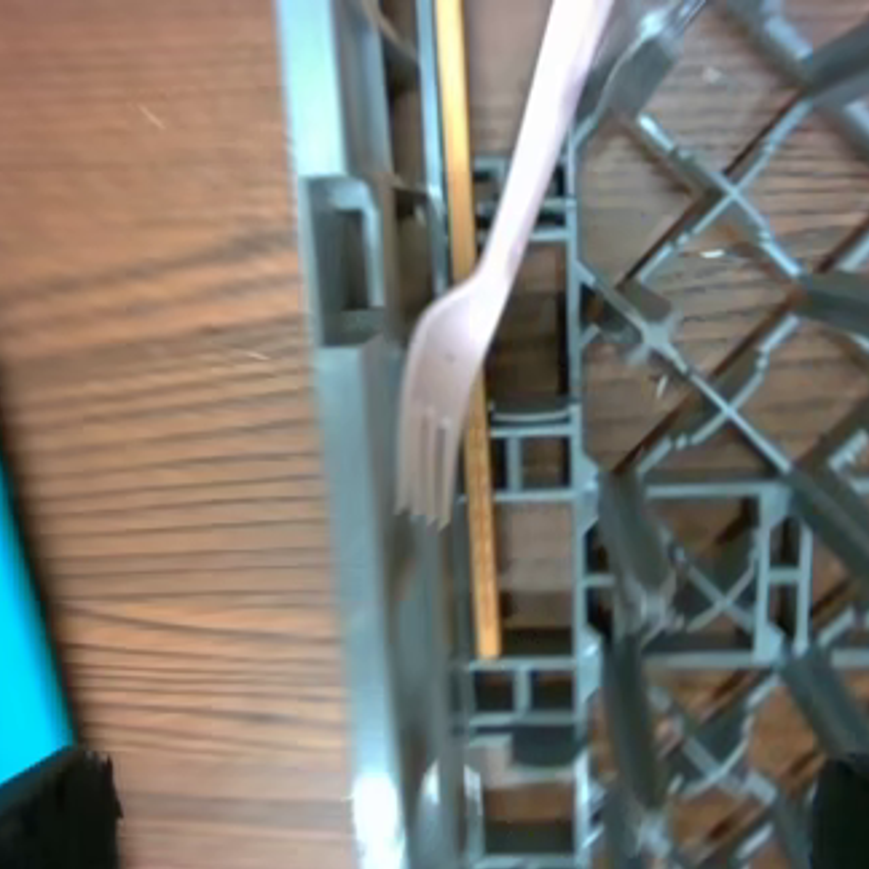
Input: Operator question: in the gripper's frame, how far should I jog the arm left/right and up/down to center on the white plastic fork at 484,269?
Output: It's 0.2 inches to the right and 1.3 inches up.
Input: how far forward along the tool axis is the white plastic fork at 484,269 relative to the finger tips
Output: Around 4.8 inches to go.
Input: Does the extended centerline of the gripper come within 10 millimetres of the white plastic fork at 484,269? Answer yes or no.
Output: no
